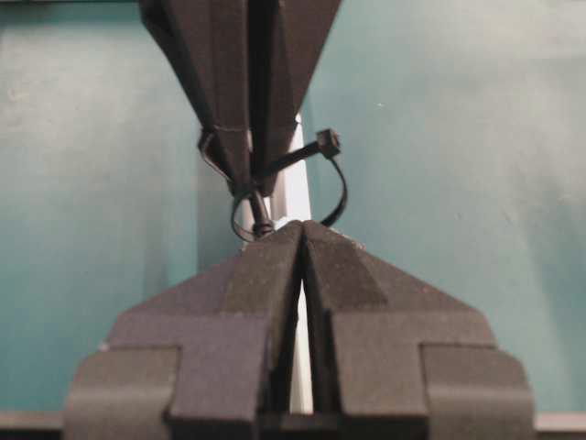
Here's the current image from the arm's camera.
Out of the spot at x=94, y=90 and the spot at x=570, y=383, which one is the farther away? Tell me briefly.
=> Looks like the spot at x=94, y=90.
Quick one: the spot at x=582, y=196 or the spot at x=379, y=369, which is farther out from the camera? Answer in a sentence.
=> The spot at x=582, y=196 is further away.
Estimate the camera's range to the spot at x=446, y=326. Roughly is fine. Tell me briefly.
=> About 8 cm from the camera.
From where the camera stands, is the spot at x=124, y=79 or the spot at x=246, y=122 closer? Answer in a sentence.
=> I'd say the spot at x=246, y=122.
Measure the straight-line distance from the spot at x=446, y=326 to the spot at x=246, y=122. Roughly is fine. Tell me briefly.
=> Looks like 14 cm.
